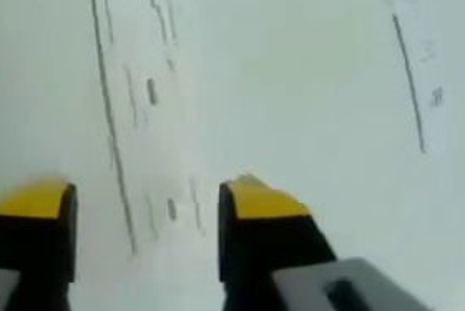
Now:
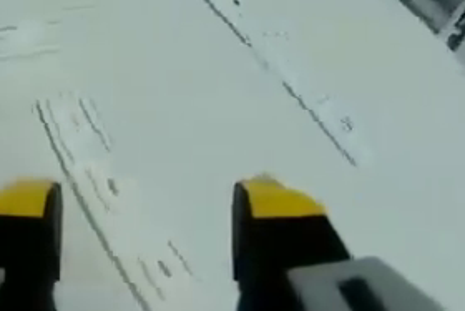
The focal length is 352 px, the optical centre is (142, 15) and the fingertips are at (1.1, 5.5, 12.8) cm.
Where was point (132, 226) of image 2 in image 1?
[158, 152]
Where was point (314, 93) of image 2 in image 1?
[420, 45]
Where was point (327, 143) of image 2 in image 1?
[409, 111]
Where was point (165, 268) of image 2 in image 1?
[172, 209]
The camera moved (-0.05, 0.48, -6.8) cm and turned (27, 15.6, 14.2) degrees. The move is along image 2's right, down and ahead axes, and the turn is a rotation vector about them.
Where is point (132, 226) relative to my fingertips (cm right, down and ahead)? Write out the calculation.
Same point in image 1: (158, 152)
Lens distortion: too large to triangulate
Depth by eye ≈ 18.6 cm
Right of the camera ≈ -0.6 cm
Down from the camera ≈ 12.8 cm
From the fingertips = (right, down, depth) − fingertips = (-0.6, 12.8, 18.6) − (1.1, 5.5, 12.8) = (-1.7, 7.3, 5.8) cm
Is that point where the fingertips would close? no
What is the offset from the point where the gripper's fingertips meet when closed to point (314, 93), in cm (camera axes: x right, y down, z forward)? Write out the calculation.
Same point in image 1: (420, 45)
Lens distortion: too large to triangulate
Depth by eye ≈ 33.4 cm
Right of the camera ≈ 18.2 cm
Down from the camera ≈ 8.3 cm
From the fingertips = (right, down, depth) − fingertips = (18.2, 8.3, 33.4) − (1.1, 5.5, 12.8) = (17.1, 2.8, 20.6) cm
Is that point where the fingertips would close? no
